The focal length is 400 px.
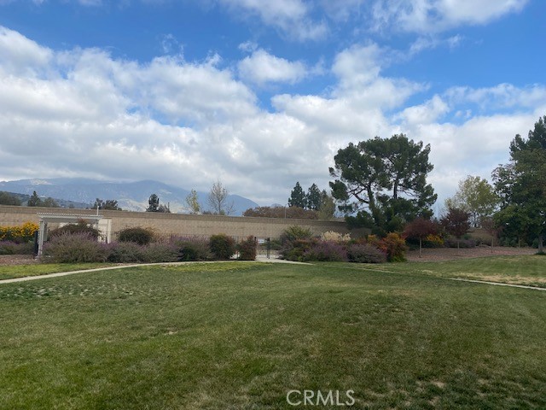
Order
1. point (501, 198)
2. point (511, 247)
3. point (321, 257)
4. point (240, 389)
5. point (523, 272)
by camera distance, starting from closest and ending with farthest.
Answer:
1. point (240, 389)
2. point (523, 272)
3. point (321, 257)
4. point (501, 198)
5. point (511, 247)

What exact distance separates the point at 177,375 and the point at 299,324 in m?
2.55

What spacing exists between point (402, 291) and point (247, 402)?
265 inches

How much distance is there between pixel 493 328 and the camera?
21.4ft

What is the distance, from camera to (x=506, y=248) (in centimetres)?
4028

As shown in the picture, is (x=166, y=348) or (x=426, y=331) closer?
(x=166, y=348)

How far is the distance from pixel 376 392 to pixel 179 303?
5350mm

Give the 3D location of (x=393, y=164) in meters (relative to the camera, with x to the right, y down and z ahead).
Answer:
(10.73, -3.60, 35.81)

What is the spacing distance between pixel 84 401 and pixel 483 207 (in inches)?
1944

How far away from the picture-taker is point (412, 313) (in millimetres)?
7102

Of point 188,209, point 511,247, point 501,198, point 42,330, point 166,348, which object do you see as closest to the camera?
point 166,348

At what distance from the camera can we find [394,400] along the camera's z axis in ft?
12.4

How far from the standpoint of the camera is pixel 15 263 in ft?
54.3

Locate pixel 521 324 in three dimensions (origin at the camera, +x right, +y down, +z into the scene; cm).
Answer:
(429, 205, 695)

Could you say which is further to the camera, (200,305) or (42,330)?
(200,305)

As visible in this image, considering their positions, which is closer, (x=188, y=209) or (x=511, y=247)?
(x=511, y=247)

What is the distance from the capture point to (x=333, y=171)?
3806 cm

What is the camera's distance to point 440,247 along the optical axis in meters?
37.5

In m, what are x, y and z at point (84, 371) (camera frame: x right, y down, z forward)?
(-1.97, 1.73, 4.19)

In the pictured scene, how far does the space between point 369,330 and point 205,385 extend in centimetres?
296

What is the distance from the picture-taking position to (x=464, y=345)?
546cm

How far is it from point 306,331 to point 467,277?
12.5 m

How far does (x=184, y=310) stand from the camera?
24.8 ft
